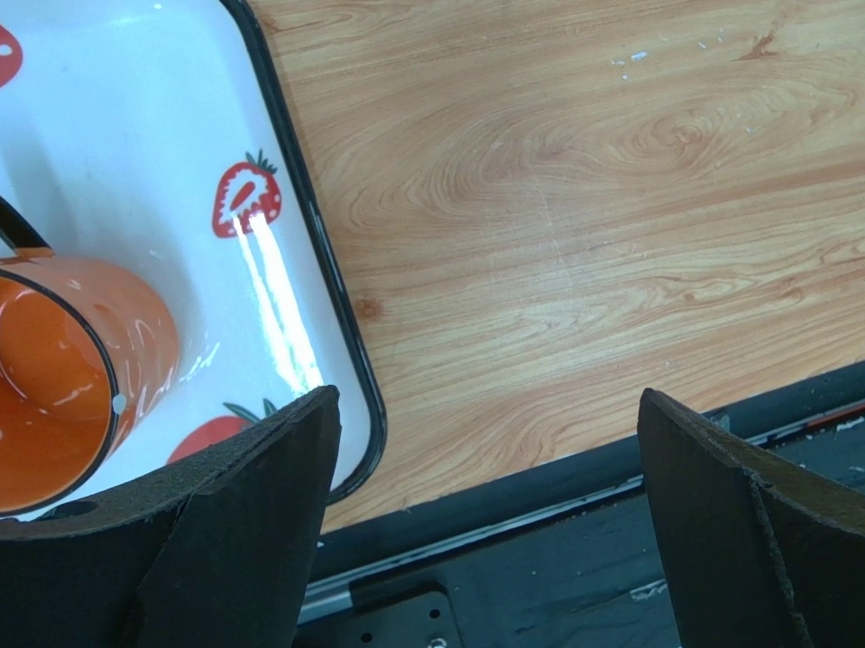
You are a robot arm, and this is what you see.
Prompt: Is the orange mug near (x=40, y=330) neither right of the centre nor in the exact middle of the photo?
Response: yes

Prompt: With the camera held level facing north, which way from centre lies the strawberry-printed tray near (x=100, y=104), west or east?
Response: west

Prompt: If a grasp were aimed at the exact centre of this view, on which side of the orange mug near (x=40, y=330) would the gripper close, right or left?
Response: right

